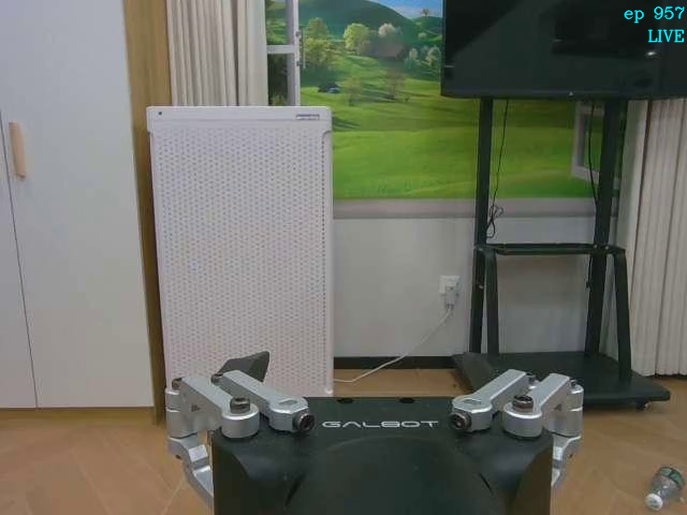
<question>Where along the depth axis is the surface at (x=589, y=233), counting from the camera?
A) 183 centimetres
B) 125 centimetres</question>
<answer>A)</answer>
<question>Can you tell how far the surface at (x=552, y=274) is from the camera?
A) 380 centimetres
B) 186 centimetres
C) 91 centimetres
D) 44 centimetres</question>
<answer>B)</answer>
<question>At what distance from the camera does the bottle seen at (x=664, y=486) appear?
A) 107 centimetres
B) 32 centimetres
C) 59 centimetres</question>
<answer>A)</answer>
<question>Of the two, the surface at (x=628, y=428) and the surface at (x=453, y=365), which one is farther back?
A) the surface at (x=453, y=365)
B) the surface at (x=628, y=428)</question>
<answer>A)</answer>
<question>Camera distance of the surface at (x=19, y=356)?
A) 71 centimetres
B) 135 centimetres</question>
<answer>B)</answer>
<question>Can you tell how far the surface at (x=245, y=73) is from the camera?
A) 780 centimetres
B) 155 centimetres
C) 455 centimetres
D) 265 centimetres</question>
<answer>B)</answer>
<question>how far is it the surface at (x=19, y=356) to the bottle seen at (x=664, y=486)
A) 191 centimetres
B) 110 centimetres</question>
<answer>A)</answer>
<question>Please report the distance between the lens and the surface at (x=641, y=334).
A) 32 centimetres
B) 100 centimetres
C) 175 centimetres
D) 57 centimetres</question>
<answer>C)</answer>
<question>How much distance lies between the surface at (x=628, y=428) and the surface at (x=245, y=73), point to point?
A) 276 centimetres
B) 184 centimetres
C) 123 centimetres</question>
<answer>B)</answer>
